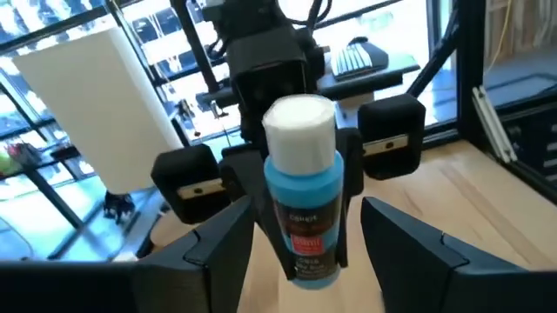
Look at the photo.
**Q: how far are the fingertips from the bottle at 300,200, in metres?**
0.005 m

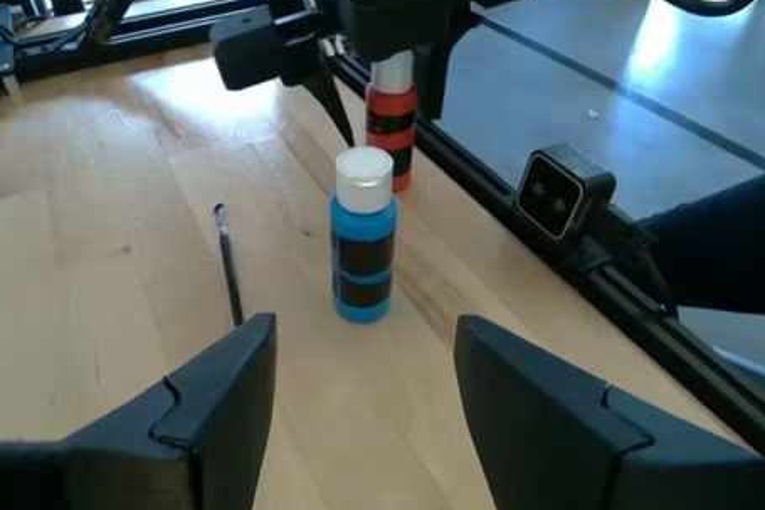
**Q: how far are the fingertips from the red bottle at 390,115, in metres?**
0.272 m

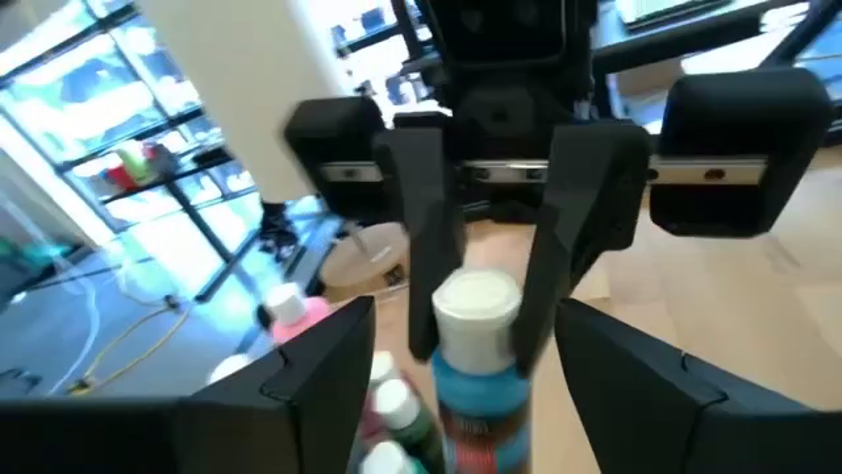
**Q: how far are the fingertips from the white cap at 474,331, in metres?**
0.010 m

